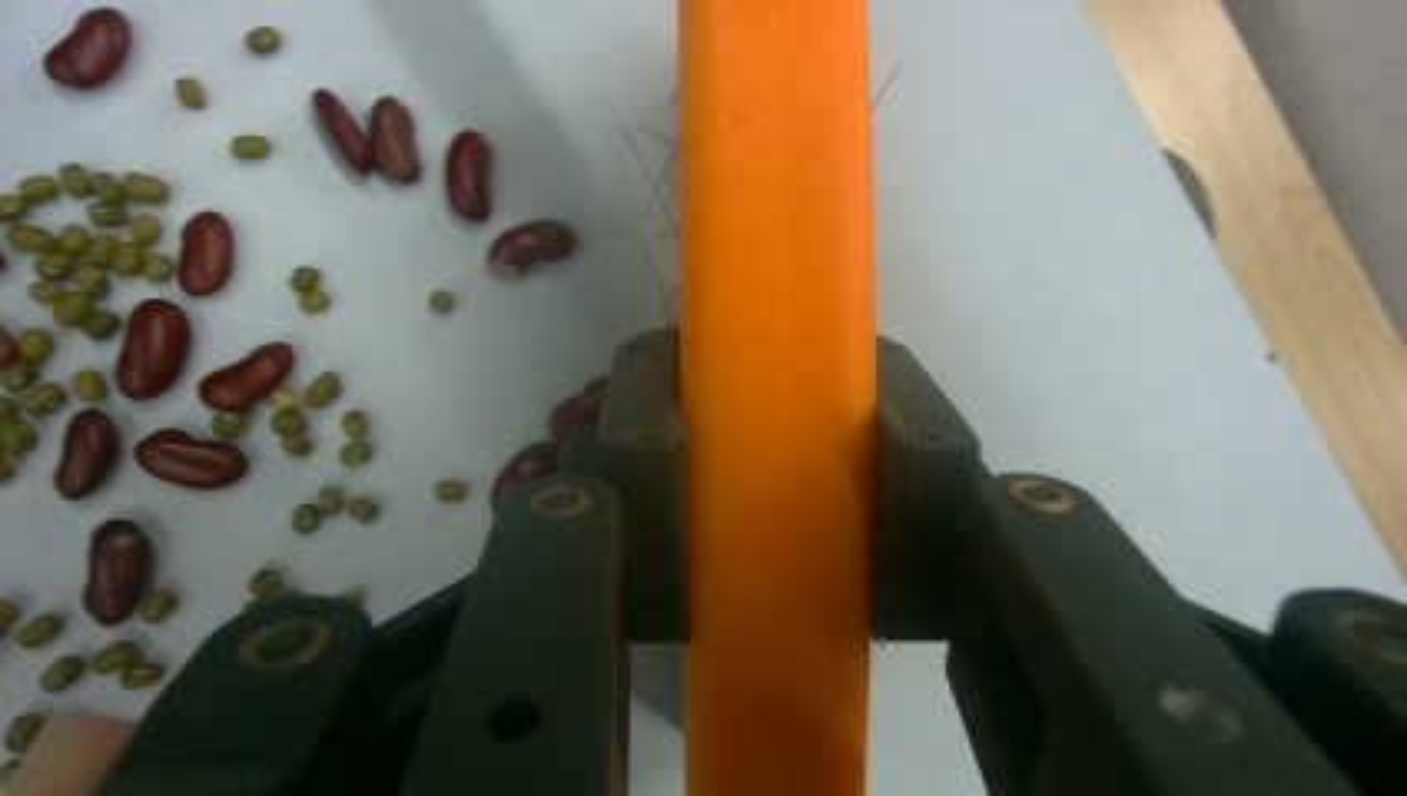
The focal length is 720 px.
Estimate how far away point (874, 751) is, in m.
0.162
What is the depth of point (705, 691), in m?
0.070
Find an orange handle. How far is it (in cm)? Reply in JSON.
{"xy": [774, 58], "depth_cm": 6.6}
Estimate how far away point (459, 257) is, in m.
0.139
